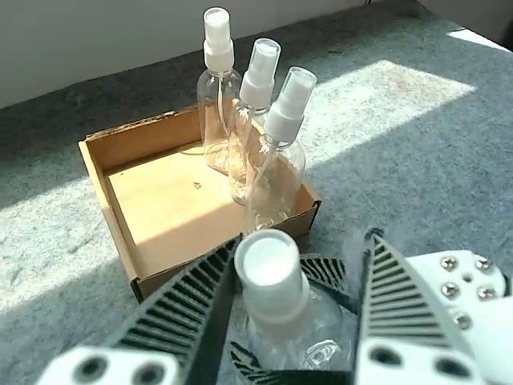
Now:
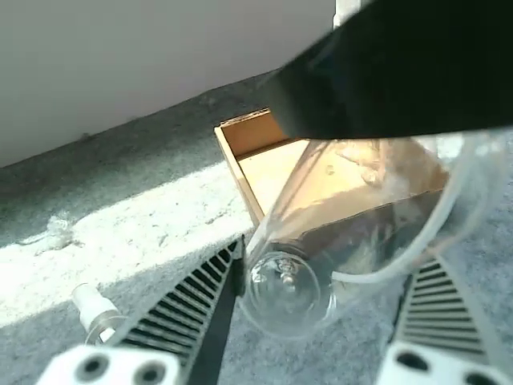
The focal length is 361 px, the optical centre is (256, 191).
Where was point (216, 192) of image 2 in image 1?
[81, 214]
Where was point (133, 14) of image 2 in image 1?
out of view
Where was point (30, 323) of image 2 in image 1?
out of view
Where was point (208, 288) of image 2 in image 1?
on the gripper
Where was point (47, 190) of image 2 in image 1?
out of view
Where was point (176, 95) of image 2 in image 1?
[36, 88]
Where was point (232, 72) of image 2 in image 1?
[105, 65]
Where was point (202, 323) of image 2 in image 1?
on the gripper
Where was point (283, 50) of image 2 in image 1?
[163, 44]
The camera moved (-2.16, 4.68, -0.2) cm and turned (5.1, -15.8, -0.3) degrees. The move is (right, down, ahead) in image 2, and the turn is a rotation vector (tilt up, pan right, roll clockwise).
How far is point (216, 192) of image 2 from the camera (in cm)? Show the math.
In image 1: (81, 214)
Lens distortion: small
With the camera's turn undone = (81, 214) rotated by (-5.1, 15.8, 0.3) degrees = (191, 243)
Parallax in y = 243 − 192 = 51 px
Pixels from centre = 243 − 191 = 52 px
Depth = (focal length × move down − pixels from centre × move ahead) / parallax = (361 × 4.68 − 52 × (-0.2)) / 51 = (1689.48 − (-10.4)) / 51 = 1699.88 / 51 = 33.3 cm
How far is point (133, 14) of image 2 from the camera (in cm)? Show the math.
In image 1: out of view, so can't triangulate
Depth by eye ≈ 39.1 cm
